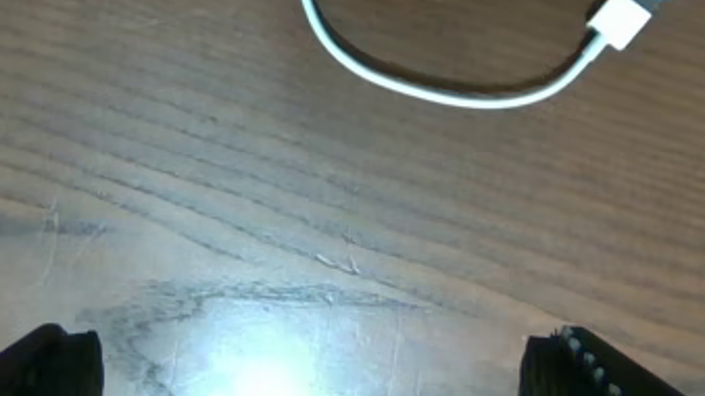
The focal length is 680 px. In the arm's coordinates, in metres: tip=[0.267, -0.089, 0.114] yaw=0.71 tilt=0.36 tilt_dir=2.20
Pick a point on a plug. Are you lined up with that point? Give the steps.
Plug: at (630, 5)
Where the gripper would land: (298, 195)
Gap right in the image ≈ 0.102 m
Gap up in the image ≈ 0.062 m
Image right, in the arm's axes = (cos(yaw), sin(yaw)) = (cos(0.71), sin(0.71)) = (0.758, 0.652)
Image up, in the arm's axes = (-sin(yaw), cos(yaw)) = (-0.652, 0.758)
Move = gap right × image right + gap up × image up = 0.102 × (0.758, 0.652) + 0.062 × (-0.652, 0.758) = (0.037, 0.113) m
Target = tip + move = (0.267, -0.089) + (0.037, 0.113) = (0.304, 0.024) m
Distance to move = √(0.037² + 0.113²) = 0.119 m
Lined up (within 0.02 m)? 0.119 ≥ 0.02, so no
